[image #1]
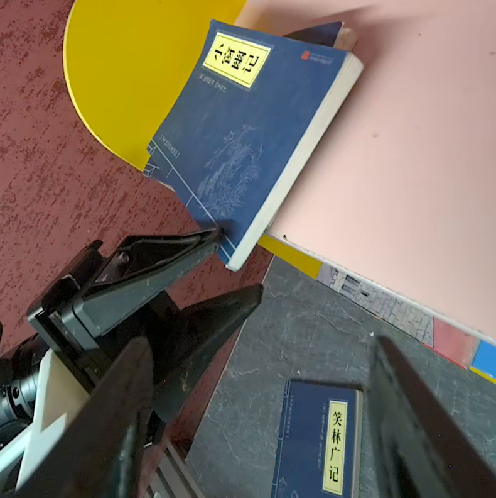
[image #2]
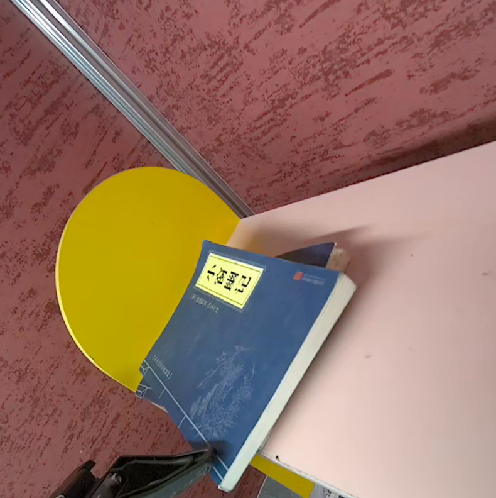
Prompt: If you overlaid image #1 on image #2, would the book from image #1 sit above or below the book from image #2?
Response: above

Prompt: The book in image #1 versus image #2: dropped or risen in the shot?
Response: risen

